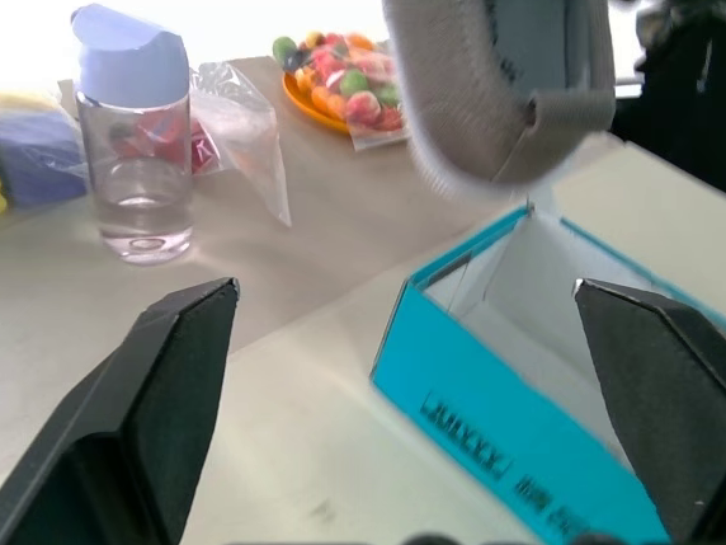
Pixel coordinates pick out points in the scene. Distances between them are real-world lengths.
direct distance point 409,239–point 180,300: 309 millimeters
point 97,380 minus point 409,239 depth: -320 millimeters
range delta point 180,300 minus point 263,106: -318 millimeters
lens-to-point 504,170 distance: 164 millimeters
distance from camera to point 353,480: 241 millimeters
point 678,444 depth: 71 millimeters
